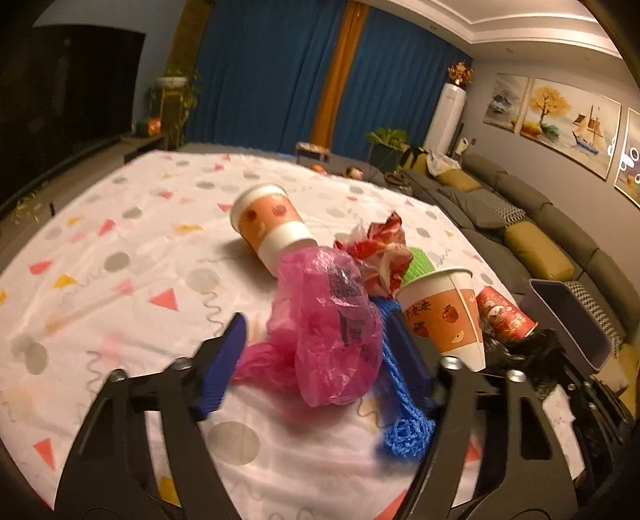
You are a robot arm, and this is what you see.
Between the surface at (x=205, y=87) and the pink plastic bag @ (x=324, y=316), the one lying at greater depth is the surface at (x=205, y=87).
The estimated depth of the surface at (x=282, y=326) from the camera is 150 millimetres.
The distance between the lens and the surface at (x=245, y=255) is 255 millimetres.
